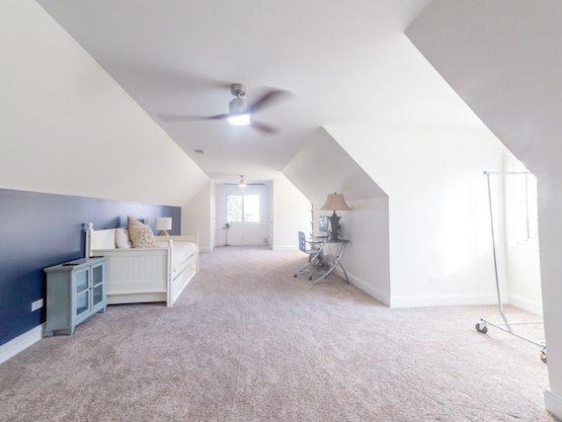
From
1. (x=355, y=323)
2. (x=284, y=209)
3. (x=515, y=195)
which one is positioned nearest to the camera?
(x=355, y=323)

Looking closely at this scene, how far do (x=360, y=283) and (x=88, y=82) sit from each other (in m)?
4.12

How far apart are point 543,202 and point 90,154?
12.3 feet

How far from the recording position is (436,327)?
2.70 m

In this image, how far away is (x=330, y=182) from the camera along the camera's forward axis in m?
4.54

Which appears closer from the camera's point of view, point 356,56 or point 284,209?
point 356,56

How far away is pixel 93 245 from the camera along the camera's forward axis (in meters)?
3.12

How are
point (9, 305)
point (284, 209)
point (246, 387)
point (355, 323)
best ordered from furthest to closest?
point (284, 209), point (355, 323), point (9, 305), point (246, 387)

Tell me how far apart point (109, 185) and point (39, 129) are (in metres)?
1.61

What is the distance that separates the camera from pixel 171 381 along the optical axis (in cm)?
175

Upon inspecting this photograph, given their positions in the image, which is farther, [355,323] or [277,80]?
[355,323]

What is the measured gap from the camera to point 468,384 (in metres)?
1.79

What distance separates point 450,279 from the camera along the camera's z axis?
3369 millimetres

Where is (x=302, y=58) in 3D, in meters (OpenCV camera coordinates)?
(0.16, -1.13, 1.87)

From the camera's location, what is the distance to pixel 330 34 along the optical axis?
1.61 metres

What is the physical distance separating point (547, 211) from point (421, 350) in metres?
1.44

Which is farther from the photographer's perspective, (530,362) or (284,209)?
(284,209)

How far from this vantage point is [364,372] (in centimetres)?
191

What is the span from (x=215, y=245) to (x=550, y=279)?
28.8ft

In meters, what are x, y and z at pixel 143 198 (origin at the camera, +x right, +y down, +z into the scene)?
(-2.66, -0.25, 4.80)

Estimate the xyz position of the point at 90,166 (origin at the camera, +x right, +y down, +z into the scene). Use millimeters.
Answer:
(-2085, -485, 2695)

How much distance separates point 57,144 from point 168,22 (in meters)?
1.50

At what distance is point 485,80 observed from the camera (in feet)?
4.60
